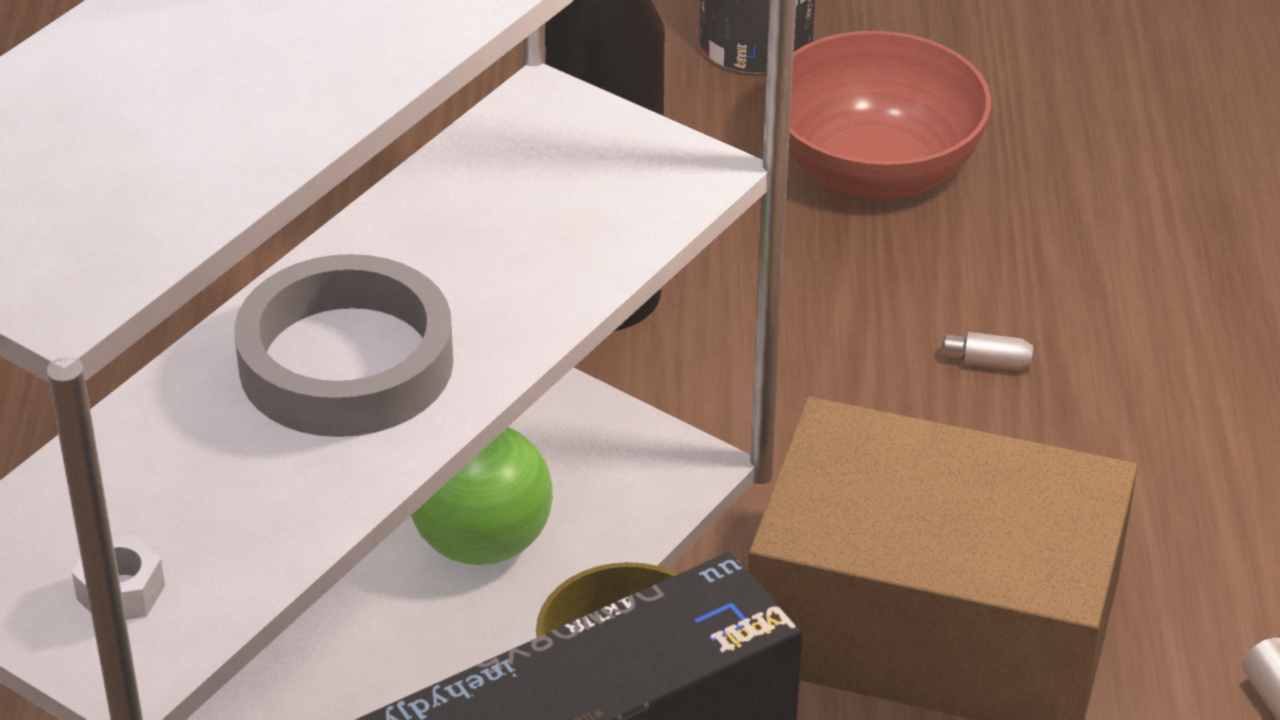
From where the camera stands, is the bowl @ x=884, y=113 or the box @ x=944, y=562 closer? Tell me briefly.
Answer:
The box, by the look of it.
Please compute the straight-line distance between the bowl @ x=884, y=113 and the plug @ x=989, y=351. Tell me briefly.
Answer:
Around 23 centimetres.
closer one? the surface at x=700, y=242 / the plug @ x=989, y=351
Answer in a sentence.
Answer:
The surface at x=700, y=242 is closest.
